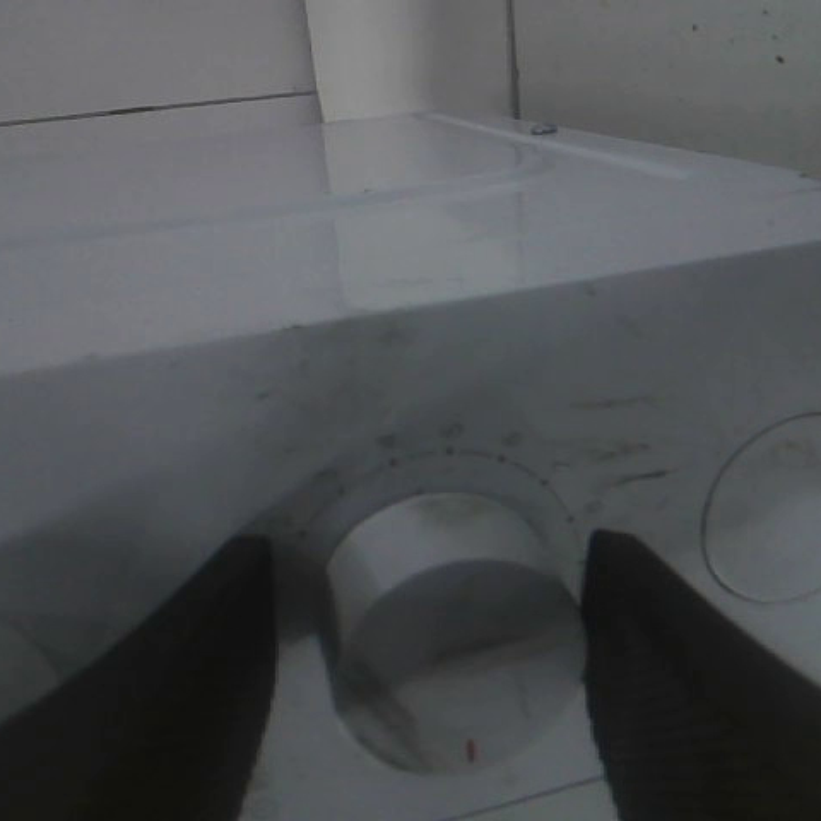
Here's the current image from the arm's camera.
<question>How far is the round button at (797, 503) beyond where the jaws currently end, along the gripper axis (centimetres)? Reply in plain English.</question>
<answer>The fingertips would draw even with the round button at (797, 503) after a forward move of 2.6 cm.</answer>
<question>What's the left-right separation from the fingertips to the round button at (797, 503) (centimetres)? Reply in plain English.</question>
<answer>Relative to the jaws, the side-to-side position of the round button at (797, 503) is 6.5 cm to the right.</answer>
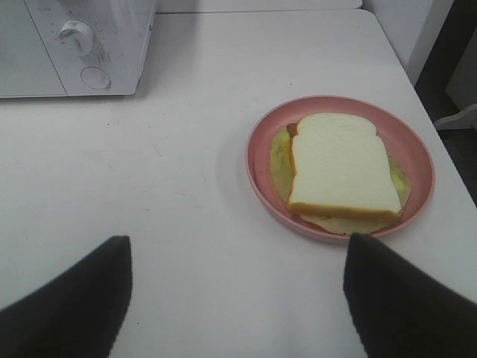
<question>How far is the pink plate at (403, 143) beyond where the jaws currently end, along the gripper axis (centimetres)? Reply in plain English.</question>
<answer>The fingertips would draw even with the pink plate after a forward move of 32.3 cm.</answer>
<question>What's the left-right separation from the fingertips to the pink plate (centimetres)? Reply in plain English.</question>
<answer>Relative to the jaws, the side-to-side position of the pink plate is 20.5 cm to the right.</answer>
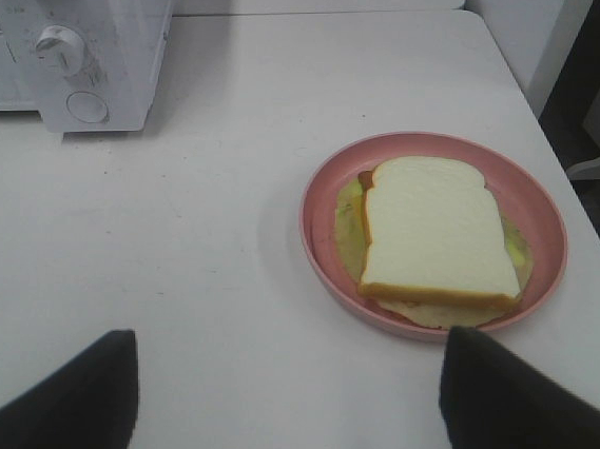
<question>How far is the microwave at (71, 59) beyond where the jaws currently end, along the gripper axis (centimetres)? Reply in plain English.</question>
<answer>The fingertips would draw even with the microwave after a forward move of 35.9 cm.</answer>
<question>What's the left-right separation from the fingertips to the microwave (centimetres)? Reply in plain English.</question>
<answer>Relative to the jaws, the side-to-side position of the microwave is 17.2 cm to the left.</answer>
